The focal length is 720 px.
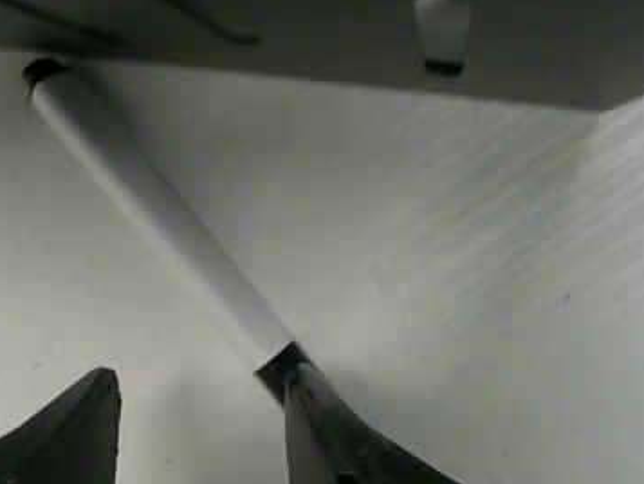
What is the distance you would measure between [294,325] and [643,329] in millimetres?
76

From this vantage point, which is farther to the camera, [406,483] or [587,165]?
[587,165]

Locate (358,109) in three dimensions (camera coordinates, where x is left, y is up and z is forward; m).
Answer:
(-0.008, 0.030, 0.167)

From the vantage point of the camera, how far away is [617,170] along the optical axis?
160 mm

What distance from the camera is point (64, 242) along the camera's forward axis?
0.595 ft

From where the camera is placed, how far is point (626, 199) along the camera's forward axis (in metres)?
0.160

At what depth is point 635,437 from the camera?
6.41 inches

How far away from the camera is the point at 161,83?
0.174m

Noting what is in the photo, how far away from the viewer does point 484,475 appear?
6.63 inches

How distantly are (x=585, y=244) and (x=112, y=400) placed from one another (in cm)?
10.5

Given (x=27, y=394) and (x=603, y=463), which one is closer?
(x=603, y=463)

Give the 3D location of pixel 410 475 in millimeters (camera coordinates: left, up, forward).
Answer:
(-11, -29, 88)

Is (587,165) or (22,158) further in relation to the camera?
(22,158)

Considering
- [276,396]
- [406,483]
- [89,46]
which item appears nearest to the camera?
[406,483]

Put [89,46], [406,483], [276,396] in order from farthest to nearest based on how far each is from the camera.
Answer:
[276,396] → [89,46] → [406,483]

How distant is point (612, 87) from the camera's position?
12.4 centimetres

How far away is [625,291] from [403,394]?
5.3 cm

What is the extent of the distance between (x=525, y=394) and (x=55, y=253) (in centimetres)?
12.1

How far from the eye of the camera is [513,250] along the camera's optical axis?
0.164 metres

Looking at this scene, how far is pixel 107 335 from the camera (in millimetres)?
181

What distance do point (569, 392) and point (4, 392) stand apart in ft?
0.476

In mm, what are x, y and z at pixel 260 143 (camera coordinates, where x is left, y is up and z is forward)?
(15, 23, 171)
